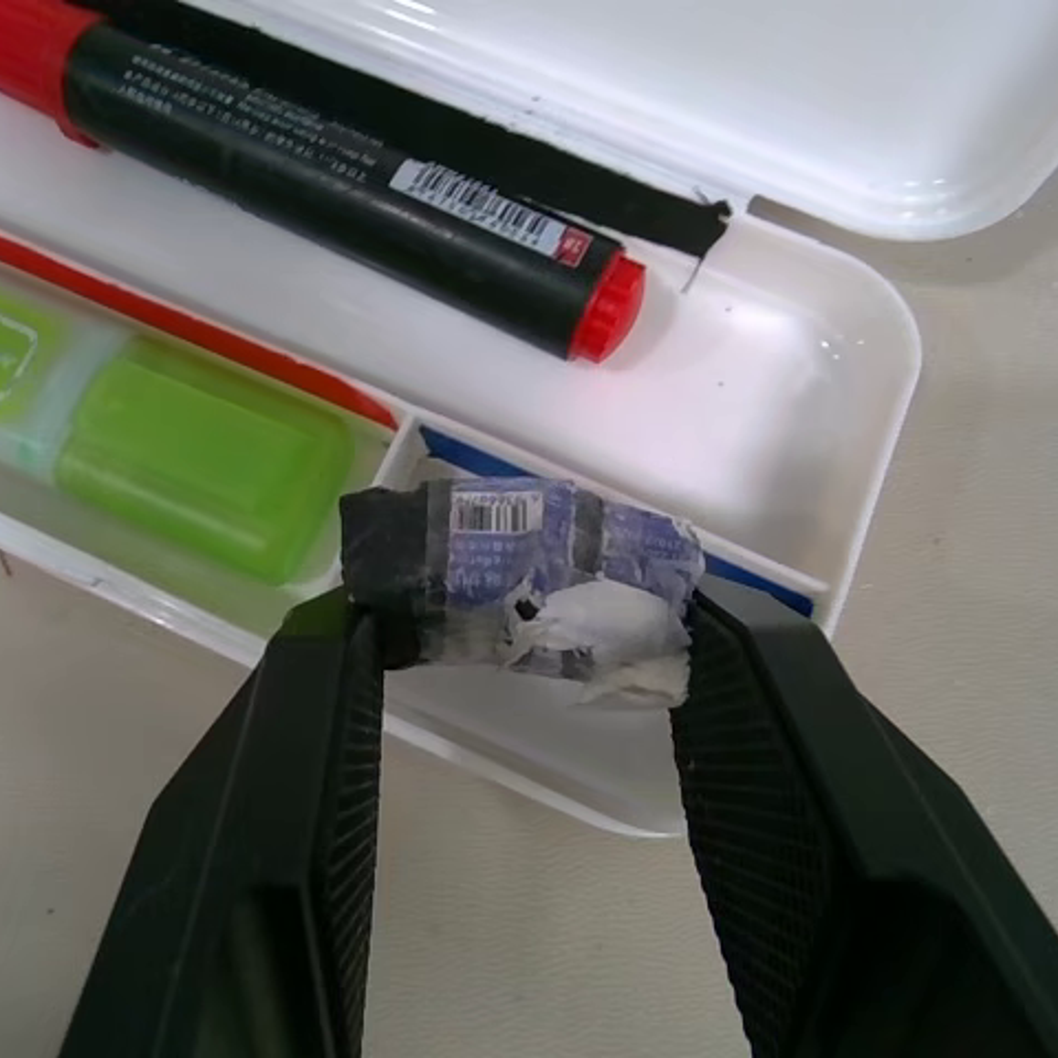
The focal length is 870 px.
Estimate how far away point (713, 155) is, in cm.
12.6
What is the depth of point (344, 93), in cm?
12.8
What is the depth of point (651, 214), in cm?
12.7
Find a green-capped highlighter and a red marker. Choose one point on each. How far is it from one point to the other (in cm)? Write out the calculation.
Green-capped highlighter: at (168, 439), depth ≈ 11.8 cm
Red marker: at (527, 270), depth ≈ 12.1 cm
Difference across the image ≈ 5.4 cm
Depth difference = 12.1 - 11.8 = 0.3 cm
Total distance = √(difference across the image² + depth difference²) = √(5.4² + 0.3²) = 5.4 cm
